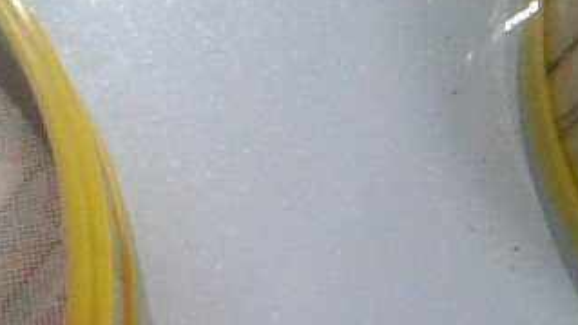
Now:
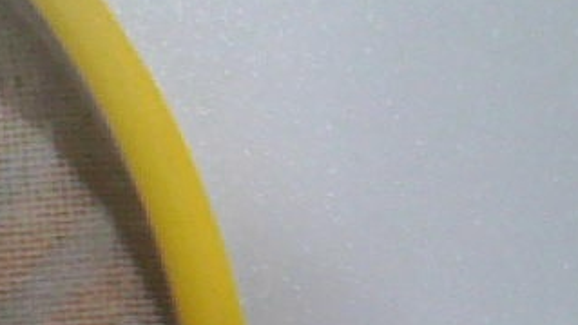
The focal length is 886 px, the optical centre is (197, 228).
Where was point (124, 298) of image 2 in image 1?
[28, 157]
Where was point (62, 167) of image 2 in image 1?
out of view
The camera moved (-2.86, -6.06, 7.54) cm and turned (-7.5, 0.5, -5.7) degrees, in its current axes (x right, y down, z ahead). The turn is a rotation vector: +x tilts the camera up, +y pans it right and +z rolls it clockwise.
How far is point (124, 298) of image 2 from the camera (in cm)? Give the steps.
In image 1: (28, 157)
Lens distortion: small
With the camera's turn undone = (28, 157) rotated by (7.5, -0.5, 5.7) degrees = (30, 21)
Shift in y = 21 − 298 = -277 px
Pixels from centre = 21 − 228 = -207 px
Depth = (focal length × move down − pixels from centre × move ahead) ÷ shift = (886 × (-6.06) − (-207) × 7.54) ÷ (-277) = (-5369.16 − (-1560.78)) ÷ (-277) = -3808.38 ÷ (-277) = 13.7 cm
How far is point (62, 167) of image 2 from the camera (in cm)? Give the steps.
In image 1: out of view, so can't triangulate
Depth by eye ≈ 13.7 cm
